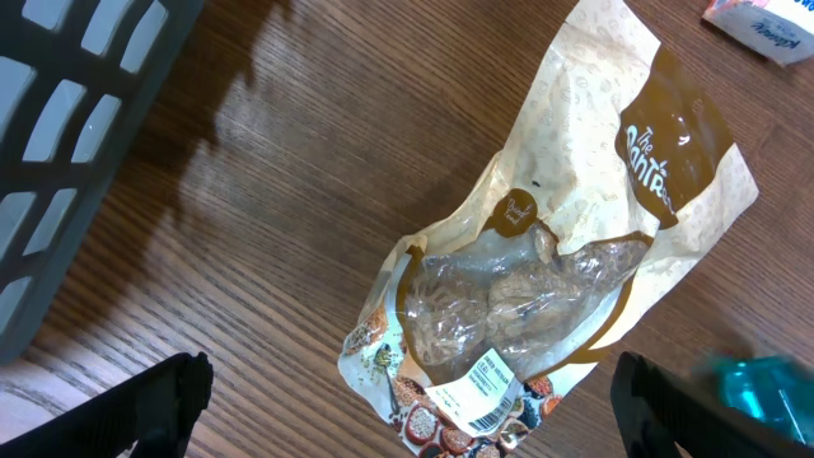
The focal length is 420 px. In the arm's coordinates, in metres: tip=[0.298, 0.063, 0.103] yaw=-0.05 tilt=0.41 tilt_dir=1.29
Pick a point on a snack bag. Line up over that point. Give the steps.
Snack bag: at (558, 255)
Spot straight below the gripper: (388, 299)
Gap right in the image ≈ 0.076 m
Gap up in the image ≈ 0.019 m
Image right, in the arm's axes = (cos(yaw), sin(yaw)) = (cos(-0.05), sin(-0.05)) = (0.999, -0.050)
Image up, in the arm's axes = (-sin(yaw), cos(yaw)) = (0.050, 0.999)
Move = gap right × image right + gap up × image up = 0.076 × (0.999, -0.050) + 0.019 × (0.050, 0.999) = (0.077, 0.015) m
New position = tip + move = (0.298, 0.063) + (0.077, 0.015) = (0.375, 0.078) m
Distance to move = √(0.077² + 0.015²) = 0.078 m
Lined up before the move (within 0.02 m)? 0.078 ≥ 0.02, so no
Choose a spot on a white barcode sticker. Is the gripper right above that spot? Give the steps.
White barcode sticker: at (487, 389)
Spot straight below the gripper: (388, 299)
Gap right in the image ≈ 0.047 m
Gap up in the image ≈ -0.046 m
Image right, in the arm's axes = (cos(yaw), sin(yaw)) = (cos(-0.05), sin(-0.05)) = (0.999, -0.050)
Image up, in the arm's axes = (-sin(yaw), cos(yaw)) = (0.050, 0.999)
Move = gap right × image right + gap up × image up = 0.047 × (0.999, -0.050) + (-0.046) × (0.050, 0.999) = (0.045, -0.048) m
New position = tip + move = (0.298, 0.063) + (0.045, -0.048) = (0.343, 0.015) m
Distance to move = √(0.045² + (-0.048)²) = 0.066 m
Lined up (within 0.02 m)? 0.066 ≥ 0.02, so no
